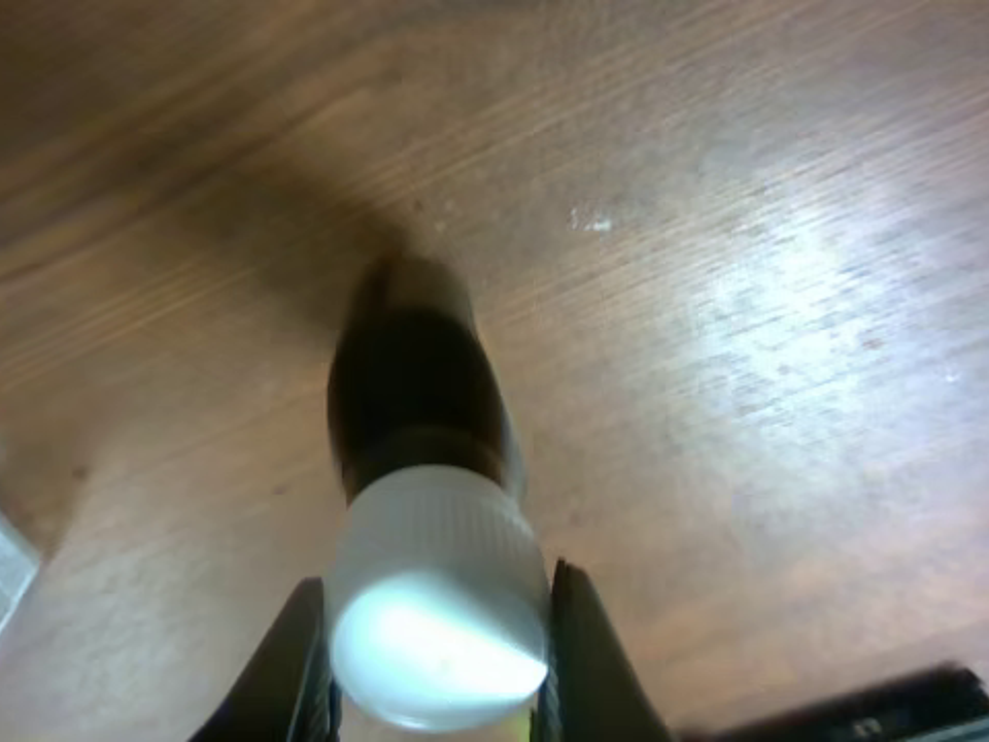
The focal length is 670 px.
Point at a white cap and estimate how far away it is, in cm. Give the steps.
Pixel: (435, 586)
Endpoints: (328, 598), (547, 598)
Size in pixels = 547 − 328 = 219 px
True size ≈ 2.6 cm
Depth = focal length × true size / size in pixels = 670 × 2.6 / 219 = 8.0 cm
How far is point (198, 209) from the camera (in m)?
0.185
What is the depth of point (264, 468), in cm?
22.6
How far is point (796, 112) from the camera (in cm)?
17.5
